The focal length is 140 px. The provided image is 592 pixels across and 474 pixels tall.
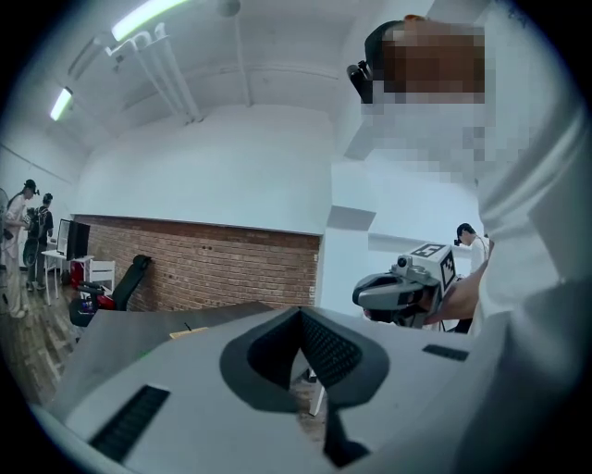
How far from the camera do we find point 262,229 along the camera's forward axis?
119.9cm

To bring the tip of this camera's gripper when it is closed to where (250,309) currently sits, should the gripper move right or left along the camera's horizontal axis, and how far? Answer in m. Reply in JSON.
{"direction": "left", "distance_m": 0.367}

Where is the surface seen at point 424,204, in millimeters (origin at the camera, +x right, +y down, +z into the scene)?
(1621, -424, 1389)

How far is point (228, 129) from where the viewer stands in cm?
130.3

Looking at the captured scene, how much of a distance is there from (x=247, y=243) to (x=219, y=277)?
0.431 metres

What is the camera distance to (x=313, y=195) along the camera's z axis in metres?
1.266

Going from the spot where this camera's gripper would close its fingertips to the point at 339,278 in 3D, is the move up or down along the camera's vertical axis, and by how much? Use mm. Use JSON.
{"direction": "down", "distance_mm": 289}

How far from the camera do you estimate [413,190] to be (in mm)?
1398

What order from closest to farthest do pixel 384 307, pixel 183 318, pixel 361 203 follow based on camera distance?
1. pixel 384 307
2. pixel 183 318
3. pixel 361 203

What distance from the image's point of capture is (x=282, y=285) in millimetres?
1266

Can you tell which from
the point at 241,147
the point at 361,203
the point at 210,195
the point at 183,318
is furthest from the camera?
the point at 241,147

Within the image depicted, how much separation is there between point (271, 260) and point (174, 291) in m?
1.115

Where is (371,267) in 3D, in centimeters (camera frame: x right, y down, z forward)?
(77.7, 30.9, 133.6)

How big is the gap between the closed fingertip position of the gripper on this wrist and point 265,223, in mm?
1127

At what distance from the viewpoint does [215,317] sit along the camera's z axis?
2.491 feet

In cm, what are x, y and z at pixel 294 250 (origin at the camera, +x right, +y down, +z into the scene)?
(-1.8, 12.4, 132.1)

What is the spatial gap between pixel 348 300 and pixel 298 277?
1.621 ft

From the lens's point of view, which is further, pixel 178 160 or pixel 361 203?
pixel 178 160

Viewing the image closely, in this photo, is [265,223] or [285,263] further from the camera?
[285,263]

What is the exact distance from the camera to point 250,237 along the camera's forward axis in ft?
4.255

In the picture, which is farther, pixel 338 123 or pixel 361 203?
pixel 338 123

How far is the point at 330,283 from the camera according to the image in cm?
110.6

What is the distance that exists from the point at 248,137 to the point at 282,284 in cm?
159.5

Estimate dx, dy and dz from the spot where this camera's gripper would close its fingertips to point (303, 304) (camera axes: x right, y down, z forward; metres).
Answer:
(0.062, 0.584, 1.149)

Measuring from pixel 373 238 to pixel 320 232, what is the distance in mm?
613

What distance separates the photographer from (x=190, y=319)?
643mm

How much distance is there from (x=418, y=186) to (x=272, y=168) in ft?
5.998
